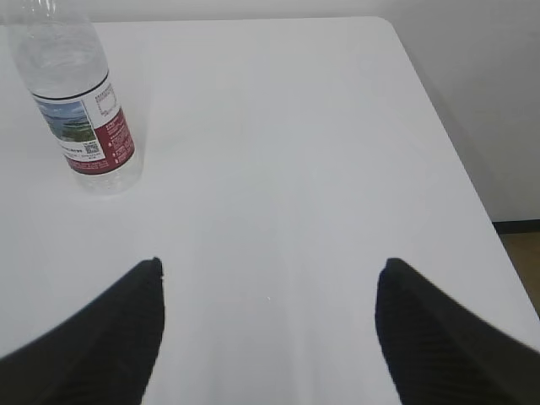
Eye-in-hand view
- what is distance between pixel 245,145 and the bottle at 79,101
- The real-world distance between pixel 245,145 and the bottle at 79,101 is approximately 0.189 metres.
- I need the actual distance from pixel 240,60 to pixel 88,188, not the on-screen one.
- The distance from pixel 240,60 to pixel 88,188 is 0.282 metres.
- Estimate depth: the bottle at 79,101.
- The bottle at 79,101 sits 0.335 metres from the camera.
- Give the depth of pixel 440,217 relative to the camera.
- Relative to the camera, pixel 440,217 sits at a depth of 0.417 metres.
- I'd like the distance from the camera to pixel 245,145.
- The picture puts pixel 245,145 at a depth of 0.475 metres.
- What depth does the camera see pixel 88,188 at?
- From the lens, pixel 88,188 is about 0.417 metres away.
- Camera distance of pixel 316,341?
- The picture puts pixel 316,341 at a depth of 0.332 metres.
